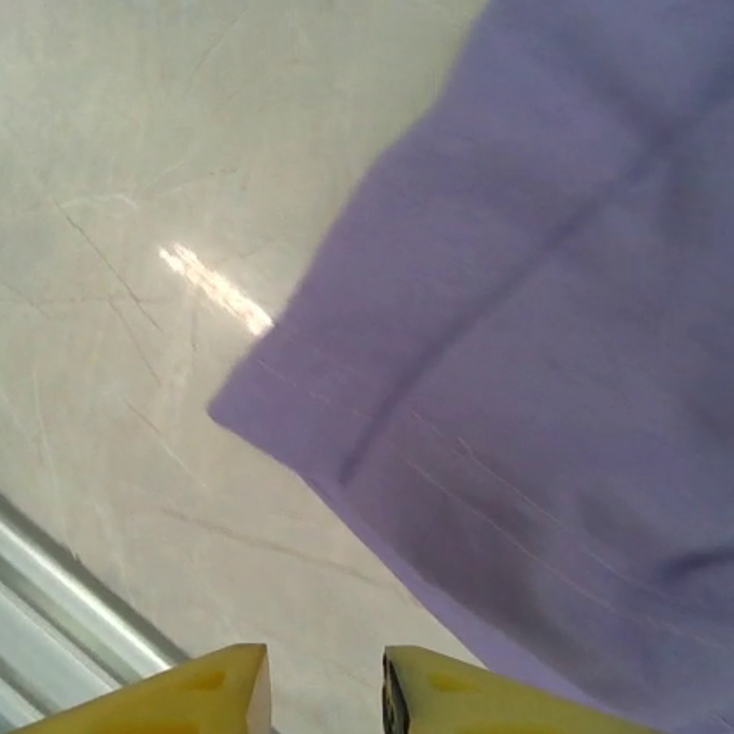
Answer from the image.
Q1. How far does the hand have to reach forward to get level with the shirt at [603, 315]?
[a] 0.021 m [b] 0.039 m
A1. b

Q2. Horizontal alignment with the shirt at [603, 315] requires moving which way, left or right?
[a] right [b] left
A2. a

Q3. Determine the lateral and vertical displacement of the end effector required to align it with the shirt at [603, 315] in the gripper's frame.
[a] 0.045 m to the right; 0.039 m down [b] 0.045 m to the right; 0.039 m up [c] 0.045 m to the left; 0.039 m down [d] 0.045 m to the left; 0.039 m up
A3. b

